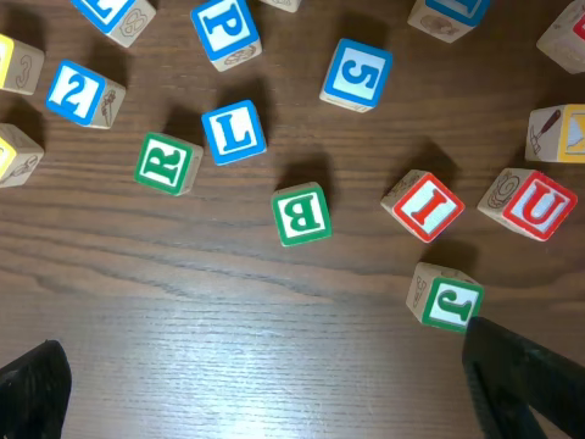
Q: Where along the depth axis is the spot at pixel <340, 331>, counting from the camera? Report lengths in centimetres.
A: 27.4 cm
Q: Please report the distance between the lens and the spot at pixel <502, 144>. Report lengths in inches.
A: 10.0 in
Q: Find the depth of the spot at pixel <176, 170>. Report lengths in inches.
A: 8.8 in
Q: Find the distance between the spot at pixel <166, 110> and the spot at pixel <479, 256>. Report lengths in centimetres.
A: 22.2 cm
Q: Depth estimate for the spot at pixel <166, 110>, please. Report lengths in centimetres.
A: 24.6 cm
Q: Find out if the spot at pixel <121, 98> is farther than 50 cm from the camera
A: No
